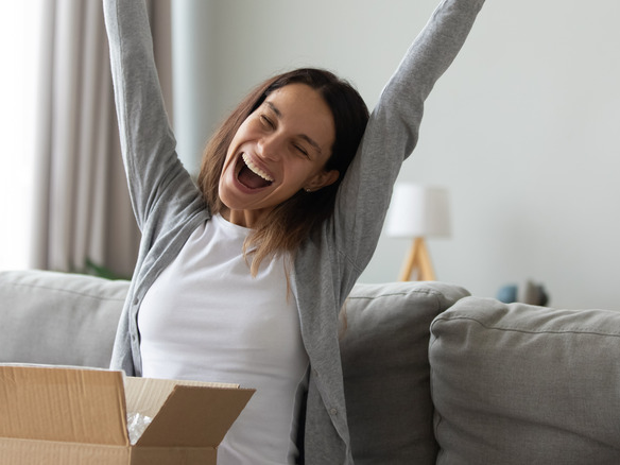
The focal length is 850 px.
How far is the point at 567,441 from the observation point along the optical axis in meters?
1.20

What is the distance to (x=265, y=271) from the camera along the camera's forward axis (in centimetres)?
132

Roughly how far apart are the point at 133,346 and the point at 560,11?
108 inches

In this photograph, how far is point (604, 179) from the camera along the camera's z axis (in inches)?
133

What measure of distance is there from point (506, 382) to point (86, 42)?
3150 mm

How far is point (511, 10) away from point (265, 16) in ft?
4.32

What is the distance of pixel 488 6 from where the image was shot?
3.68 meters

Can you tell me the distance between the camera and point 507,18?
3.66 metres

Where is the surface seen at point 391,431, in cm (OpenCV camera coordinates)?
(13, 31, 134)

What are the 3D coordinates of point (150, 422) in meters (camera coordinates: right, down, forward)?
(-0.17, 0.20, 0.90)

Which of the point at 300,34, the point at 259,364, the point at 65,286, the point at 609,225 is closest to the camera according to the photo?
the point at 259,364

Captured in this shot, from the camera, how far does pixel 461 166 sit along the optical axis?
148 inches

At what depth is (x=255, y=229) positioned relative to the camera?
4.55 feet

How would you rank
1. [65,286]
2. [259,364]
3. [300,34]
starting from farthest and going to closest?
[300,34]
[65,286]
[259,364]

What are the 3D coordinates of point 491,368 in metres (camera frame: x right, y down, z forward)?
(0.26, 0.20, 1.25)

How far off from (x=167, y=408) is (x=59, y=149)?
10.2 feet

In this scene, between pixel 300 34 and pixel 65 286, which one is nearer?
pixel 65 286

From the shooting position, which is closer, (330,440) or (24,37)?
(330,440)

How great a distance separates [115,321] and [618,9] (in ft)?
8.46

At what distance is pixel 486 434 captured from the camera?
49.3 inches

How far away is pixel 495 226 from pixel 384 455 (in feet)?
8.05

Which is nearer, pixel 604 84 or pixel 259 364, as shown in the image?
pixel 259 364

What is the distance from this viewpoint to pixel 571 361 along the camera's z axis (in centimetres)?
121
